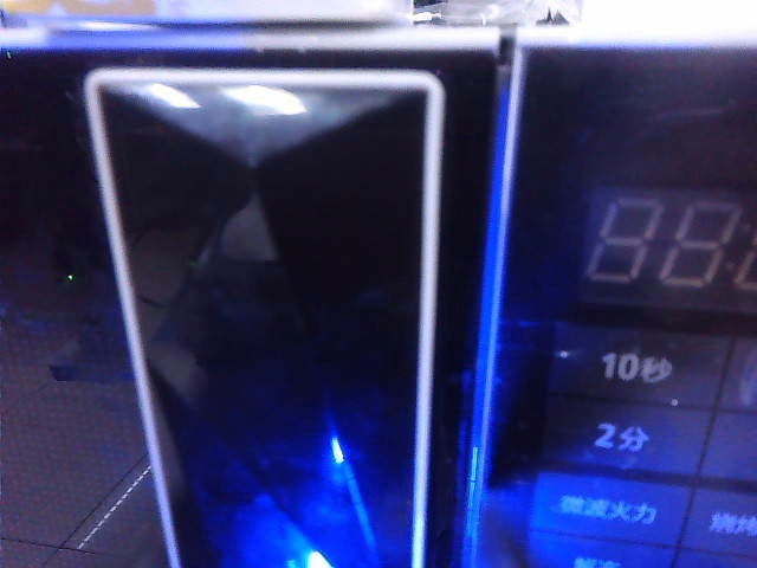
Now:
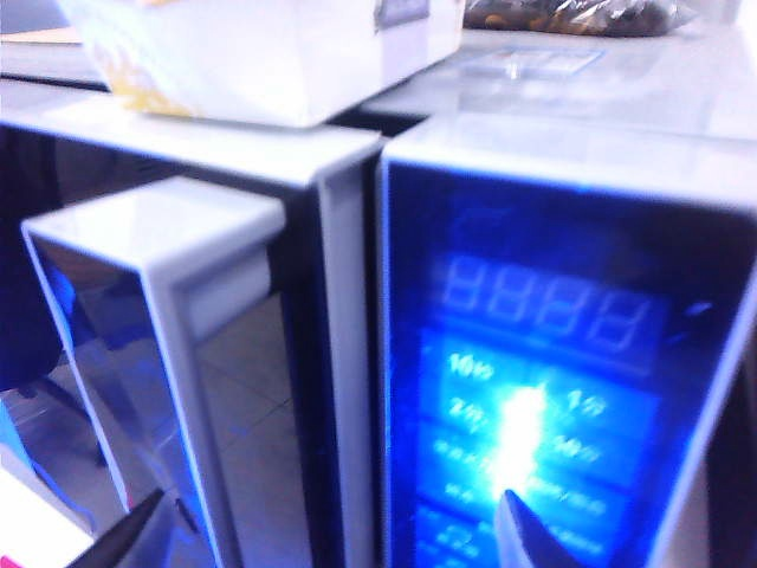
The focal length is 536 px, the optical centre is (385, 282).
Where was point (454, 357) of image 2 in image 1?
[609, 359]
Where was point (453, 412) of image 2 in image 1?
[598, 445]
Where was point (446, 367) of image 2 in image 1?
[593, 377]
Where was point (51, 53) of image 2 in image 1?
out of view
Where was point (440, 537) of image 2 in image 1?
out of view
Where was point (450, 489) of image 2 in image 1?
[581, 564]
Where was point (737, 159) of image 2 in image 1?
out of view
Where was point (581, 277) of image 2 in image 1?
out of view
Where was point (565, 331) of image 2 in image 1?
out of view
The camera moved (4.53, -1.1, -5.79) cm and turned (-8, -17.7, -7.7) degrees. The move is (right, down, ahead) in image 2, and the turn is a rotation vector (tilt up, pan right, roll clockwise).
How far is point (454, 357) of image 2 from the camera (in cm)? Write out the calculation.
Match in image 1: (609, 359)
Lens distortion: small
Corrected for the turn = (609, 359) rotated by (8, 17.7, 7.7) degrees = (824, 338)
Disparity in x = 824 - 454 = 370 px
Pixels from centre = 824 - 385 = 439 px
Depth = (focal length * move right - pixels from centre * move ahead) / disparity = (536 * 4.53 - 439 * (-5.79)) / 370 = (2428.08 - (-2541.81)) / 370 = 4969.89 / 370 = 13.4 cm
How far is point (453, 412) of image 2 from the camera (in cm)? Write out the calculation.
Match in image 1: (598, 445)
Lens distortion: small
Corrected for the turn = (598, 445) rotated by (8, 17.7, 7.7) degrees = (785, 431)
Disparity in x = 785 - 453 = 332 px
Pixels from centre = 785 - 385 = 400 px
Depth = (focal length * move right - pixels from centre * move ahead) / disparity = (536 * 4.53 - 400 * (-5.79)) / 332 = (2428.08 - (-2316)) / 332 = 4744.08 / 332 = 14.3 cm
